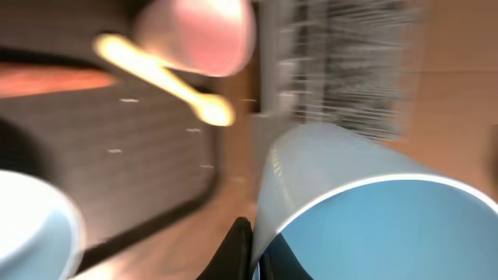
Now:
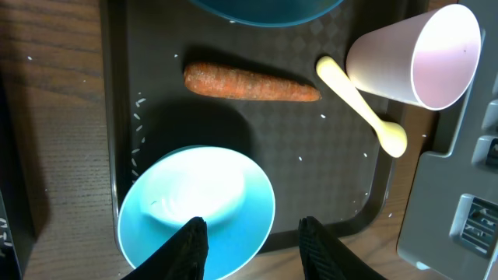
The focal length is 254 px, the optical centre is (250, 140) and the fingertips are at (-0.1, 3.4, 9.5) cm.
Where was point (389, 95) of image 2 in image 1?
[186, 69]
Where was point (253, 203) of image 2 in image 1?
[56, 233]
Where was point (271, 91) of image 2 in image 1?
[30, 82]
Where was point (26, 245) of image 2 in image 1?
out of view
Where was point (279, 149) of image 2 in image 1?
[81, 147]
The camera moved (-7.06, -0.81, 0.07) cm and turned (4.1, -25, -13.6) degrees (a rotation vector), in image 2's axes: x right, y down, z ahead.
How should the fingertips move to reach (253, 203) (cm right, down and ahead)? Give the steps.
Match in image 1: (56, 233)
Lens distortion: small
Without the rotation = (56, 233) rotated by (-4.1, 25, 13.6) degrees = (177, 205)
Disparity in x = 177 - 253 = -76 px
Pixels from centre = 177 - 250 = -73 px
Depth = (focal length * move right - pixels from centre * move ahead) / disparity = (254 * (-7.06) - (-73) * 0.07) / (-76) = (-1793.24 - (-5.11)) / (-76) = -1788.13 / (-76) = 23.5 cm
Right of the camera = (x - centre x) * depth / focal length = (253 - 250) * 23.5 / 254 = 0.3 cm
Down from the camera = (y - centre y) * depth / focal length = (203 - 140) * 23.5 / 254 = 5.8 cm
Offset = (right, down, depth) - fingertips = (0.3, 5.8, 23.5) - (-0.1, 3.4, 9.5) = (0.4, 2.4, 14.0) cm
If I closed now, would that point be between the fingertips? no
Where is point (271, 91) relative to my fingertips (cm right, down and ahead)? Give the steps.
Match in image 1: (30, 82)
Lens distortion: small
Without the rotation = (30, 82) rotated by (-4.1, 25, 13.6) degrees = (191, 83)
Disparity in x = 191 - 271 = -80 px
Pixels from centre = 191 - 250 = -59 px
Depth = (focal length * move right - pixels from centre * move ahead) / disparity = (254 * (-7.06) - (-59) * 0.07) / (-80) = (-1793.24 - (-4.13)) / (-80) = -1789.11 / (-80) = 22.4 cm
Right of the camera = (x - centre x) * depth / focal length = (271 - 250) * 22.4 / 254 = 1.9 cm
Down from the camera = (y - centre y) * depth / focal length = (91 - 140) * 22.4 / 254 = -4.3 cm
Offset = (right, down, depth) - fingertips = (1.9, -4.3, 22.4) - (-0.1, 3.4, 9.5) = (2.0, -7.7, 12.9) cm
If I closed now, would that point be between the fingertips? no
